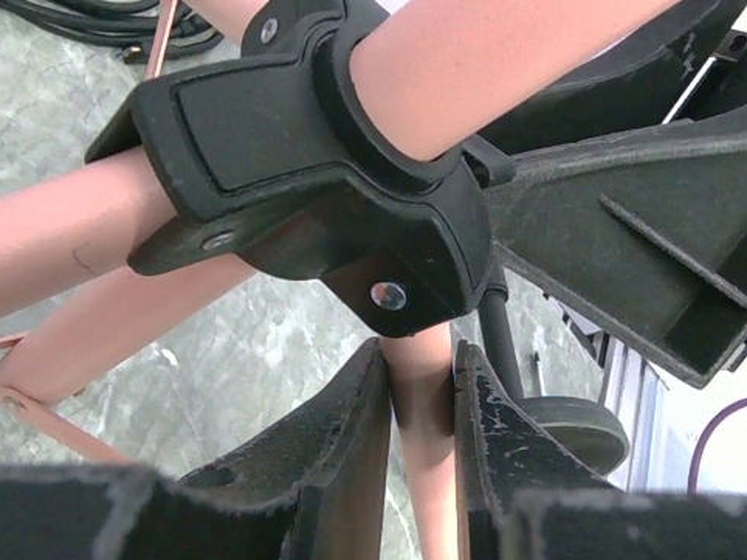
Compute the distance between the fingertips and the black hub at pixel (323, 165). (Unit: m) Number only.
0.071
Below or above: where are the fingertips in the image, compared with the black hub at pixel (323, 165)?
below
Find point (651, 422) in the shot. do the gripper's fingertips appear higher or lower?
higher
